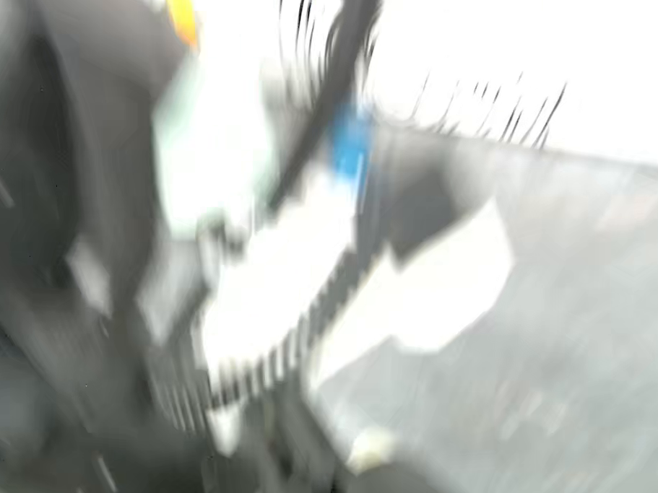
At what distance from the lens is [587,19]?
43.8cm

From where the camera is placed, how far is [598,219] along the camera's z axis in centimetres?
44.7

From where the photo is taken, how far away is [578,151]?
18.62 inches

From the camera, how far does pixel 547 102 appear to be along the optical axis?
47.0 cm

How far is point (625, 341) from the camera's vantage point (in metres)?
0.380

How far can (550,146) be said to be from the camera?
0.480 m
